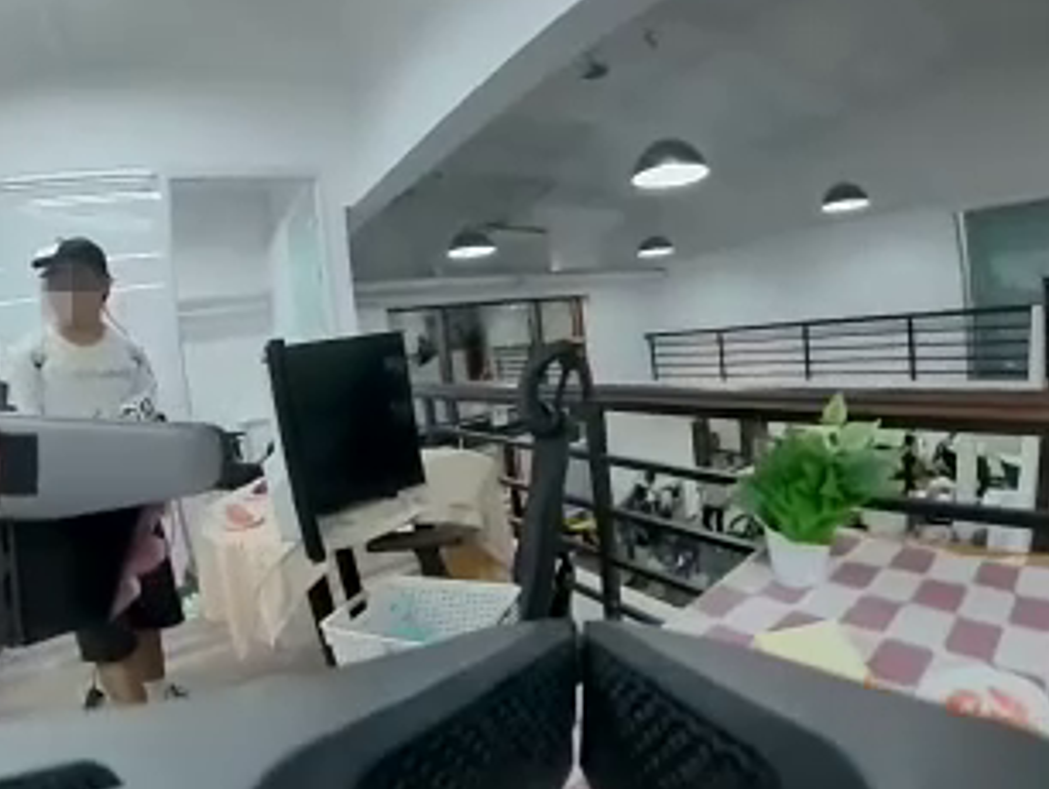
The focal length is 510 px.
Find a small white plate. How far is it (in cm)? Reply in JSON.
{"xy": [978, 691], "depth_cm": 43.0}
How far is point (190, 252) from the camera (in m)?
2.912
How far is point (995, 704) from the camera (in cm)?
40.2
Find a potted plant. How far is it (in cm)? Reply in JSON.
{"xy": [824, 471], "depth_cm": 63.8}
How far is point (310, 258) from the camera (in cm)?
306.9
